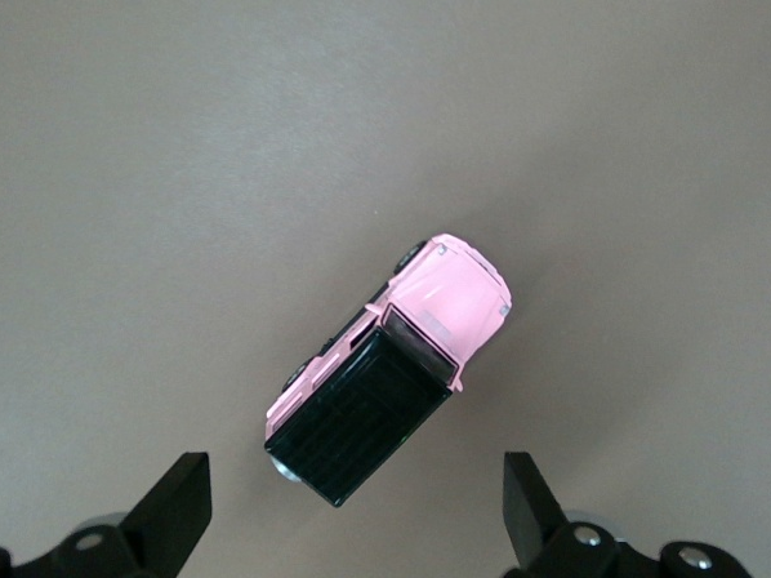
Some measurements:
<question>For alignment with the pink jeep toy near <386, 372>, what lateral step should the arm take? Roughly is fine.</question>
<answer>Roughly 9 mm to the right.</answer>
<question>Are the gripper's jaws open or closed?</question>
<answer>Open</answer>
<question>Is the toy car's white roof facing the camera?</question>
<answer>The roof is black, not white.</answer>
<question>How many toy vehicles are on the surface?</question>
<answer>There is one toy vehicle.</answer>
